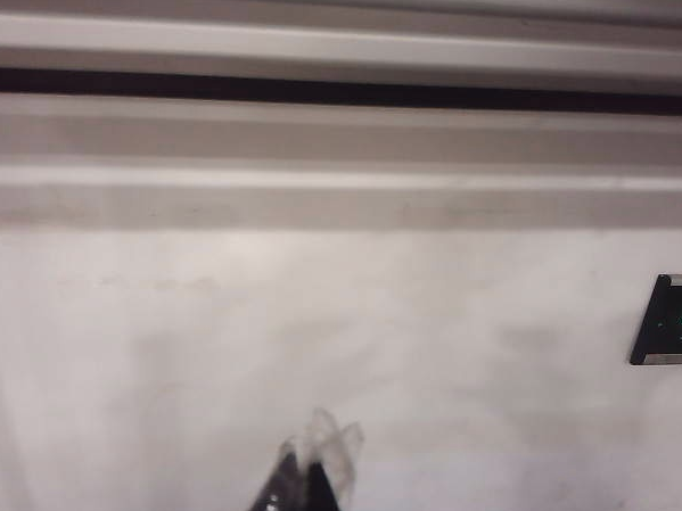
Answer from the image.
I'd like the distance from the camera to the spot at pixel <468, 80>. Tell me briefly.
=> Its depth is about 0.330m.
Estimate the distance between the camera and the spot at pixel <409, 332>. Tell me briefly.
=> The camera is 0.619m from the spot at pixel <409, 332>.
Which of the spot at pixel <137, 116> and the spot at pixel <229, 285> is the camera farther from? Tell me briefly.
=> It's the spot at pixel <229, 285>.
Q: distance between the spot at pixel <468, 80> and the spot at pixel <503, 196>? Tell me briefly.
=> Looks like 0.255m.
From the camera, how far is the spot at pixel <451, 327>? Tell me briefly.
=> That's 0.627m.
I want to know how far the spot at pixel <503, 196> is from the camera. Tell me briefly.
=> The depth is 0.562m.
